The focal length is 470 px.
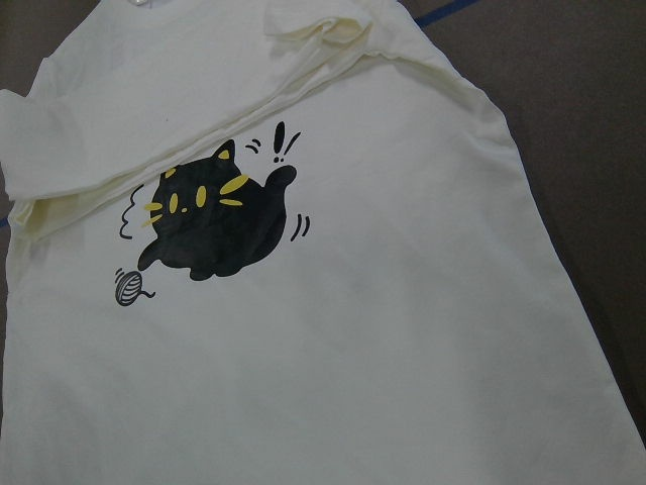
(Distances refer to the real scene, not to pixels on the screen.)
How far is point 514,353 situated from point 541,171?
0.368ft

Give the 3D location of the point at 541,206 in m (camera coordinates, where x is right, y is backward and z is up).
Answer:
(0.131, -0.282, 0.021)

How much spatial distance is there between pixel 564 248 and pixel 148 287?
1.031 ft

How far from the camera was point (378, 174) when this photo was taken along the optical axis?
33.2 centimetres

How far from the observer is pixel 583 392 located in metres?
0.244

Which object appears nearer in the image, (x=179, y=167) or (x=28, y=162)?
(x=179, y=167)

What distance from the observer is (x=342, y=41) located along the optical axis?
0.363m

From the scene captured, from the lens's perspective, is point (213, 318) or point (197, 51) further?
point (197, 51)

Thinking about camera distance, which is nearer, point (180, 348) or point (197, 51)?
point (180, 348)

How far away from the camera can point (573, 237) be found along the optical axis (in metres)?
0.270

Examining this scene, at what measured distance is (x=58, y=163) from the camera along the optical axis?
1.536 ft

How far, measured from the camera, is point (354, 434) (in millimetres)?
288

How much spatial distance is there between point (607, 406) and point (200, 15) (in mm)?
473

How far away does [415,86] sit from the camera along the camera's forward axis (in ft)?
1.115

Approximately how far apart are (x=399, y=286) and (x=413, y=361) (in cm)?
4.8

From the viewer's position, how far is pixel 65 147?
488 mm

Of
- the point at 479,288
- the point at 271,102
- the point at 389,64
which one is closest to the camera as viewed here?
the point at 479,288

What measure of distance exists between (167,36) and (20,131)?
18.2 centimetres

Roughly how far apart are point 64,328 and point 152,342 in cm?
11.1

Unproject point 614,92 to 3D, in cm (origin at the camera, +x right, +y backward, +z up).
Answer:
(17.6, -28.2, 9.0)

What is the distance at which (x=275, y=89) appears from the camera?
38.7 cm

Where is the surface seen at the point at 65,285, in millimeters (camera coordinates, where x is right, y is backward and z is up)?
(-245, -441, -42)

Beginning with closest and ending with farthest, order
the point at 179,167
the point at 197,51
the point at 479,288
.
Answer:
1. the point at 479,288
2. the point at 179,167
3. the point at 197,51
